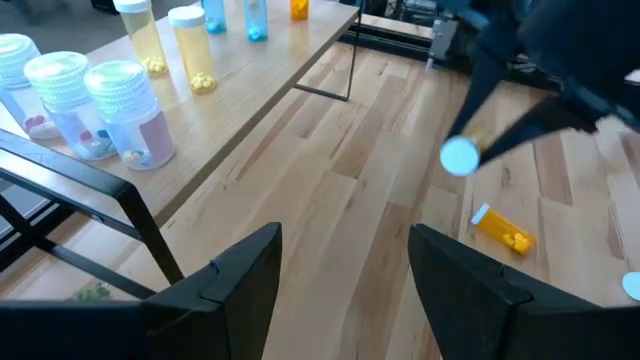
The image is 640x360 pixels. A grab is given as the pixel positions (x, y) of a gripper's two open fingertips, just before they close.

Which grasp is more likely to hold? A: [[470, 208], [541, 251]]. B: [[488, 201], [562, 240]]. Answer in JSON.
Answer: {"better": "A", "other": "misses"}

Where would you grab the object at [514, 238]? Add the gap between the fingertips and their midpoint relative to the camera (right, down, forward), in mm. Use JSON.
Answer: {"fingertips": [[467, 214], [538, 251]], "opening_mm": 80, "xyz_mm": [202, 56, 362]}

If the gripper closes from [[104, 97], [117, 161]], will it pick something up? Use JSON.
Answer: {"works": false, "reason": "blocked"}

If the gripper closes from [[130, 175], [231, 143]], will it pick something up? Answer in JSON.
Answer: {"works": false, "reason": "misses"}

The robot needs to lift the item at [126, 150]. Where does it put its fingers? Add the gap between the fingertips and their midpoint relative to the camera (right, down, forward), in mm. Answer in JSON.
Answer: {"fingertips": [[86, 134], [180, 107]], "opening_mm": 53, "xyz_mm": [-111, -37, 192]}

